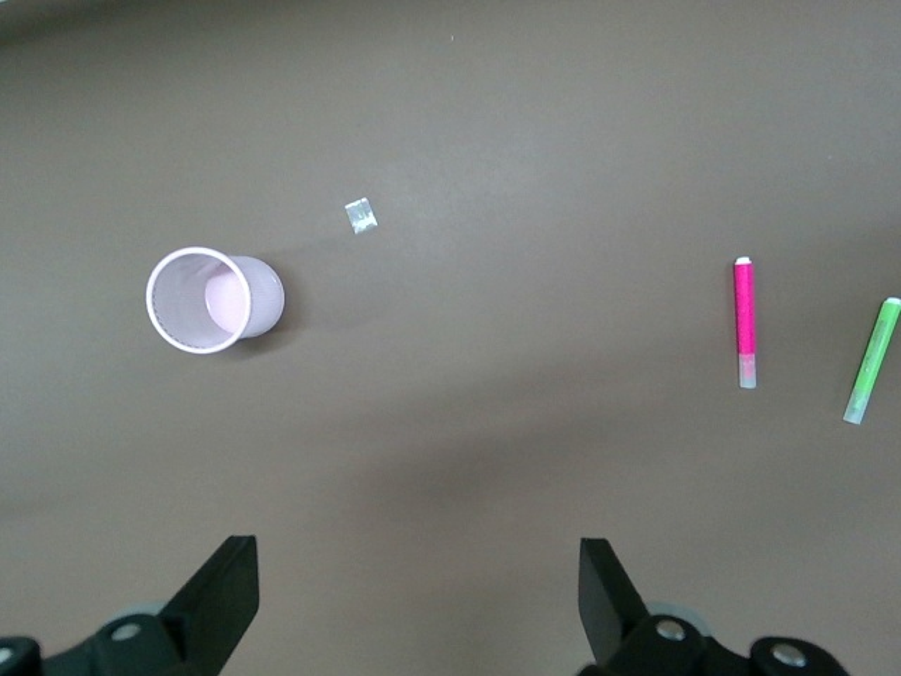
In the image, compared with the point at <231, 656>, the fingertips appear higher.
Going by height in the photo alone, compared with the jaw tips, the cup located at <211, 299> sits higher.
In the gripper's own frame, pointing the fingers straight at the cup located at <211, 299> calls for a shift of 23.0 cm left and 7.3 cm up.
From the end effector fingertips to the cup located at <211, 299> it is 44.9 cm.
